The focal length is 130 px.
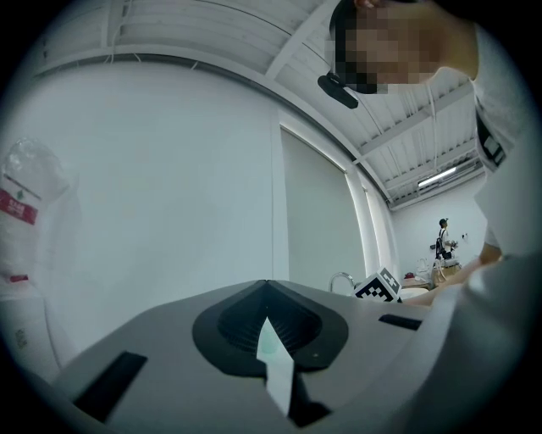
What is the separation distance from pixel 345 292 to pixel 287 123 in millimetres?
1912

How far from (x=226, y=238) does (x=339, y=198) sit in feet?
4.992

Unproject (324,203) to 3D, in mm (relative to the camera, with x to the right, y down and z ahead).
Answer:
(577, -142, 1270)

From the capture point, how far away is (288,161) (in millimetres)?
1146

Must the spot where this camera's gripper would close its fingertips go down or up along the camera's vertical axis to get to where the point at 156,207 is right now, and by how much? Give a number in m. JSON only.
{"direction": "up", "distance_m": 0.087}

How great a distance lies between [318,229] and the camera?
1.076 meters

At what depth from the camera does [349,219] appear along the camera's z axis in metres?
1.516

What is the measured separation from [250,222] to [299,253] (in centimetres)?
48.5

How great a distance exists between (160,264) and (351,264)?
1608mm

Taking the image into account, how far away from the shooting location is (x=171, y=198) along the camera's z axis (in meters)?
0.407

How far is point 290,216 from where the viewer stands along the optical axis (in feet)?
3.046

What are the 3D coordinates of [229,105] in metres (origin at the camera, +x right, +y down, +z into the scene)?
(-0.297, -0.818, 0.741)

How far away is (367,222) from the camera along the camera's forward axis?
163.5 centimetres

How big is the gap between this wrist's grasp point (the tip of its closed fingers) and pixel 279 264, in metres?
0.496

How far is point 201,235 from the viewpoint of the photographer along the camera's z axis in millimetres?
434

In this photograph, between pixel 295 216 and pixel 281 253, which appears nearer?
pixel 281 253

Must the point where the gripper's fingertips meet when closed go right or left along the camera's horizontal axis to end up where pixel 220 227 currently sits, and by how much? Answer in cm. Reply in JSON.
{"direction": "left", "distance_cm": 20.0}

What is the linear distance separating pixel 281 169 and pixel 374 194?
2.810 m

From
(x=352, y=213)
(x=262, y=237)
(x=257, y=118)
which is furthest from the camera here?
(x=352, y=213)

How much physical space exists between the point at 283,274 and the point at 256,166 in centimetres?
58.0

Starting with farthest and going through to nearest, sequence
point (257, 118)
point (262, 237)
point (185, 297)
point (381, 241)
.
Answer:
point (381, 241)
point (257, 118)
point (262, 237)
point (185, 297)

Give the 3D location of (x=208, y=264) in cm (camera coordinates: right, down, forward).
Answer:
(-21.8, 17.0, 41.7)

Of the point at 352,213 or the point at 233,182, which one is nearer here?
the point at 233,182

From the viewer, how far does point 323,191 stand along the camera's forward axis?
1.321 metres

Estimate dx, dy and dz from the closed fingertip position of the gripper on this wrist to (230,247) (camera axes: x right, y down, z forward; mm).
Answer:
(-159, 66, 370)

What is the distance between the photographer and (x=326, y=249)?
1.053 metres
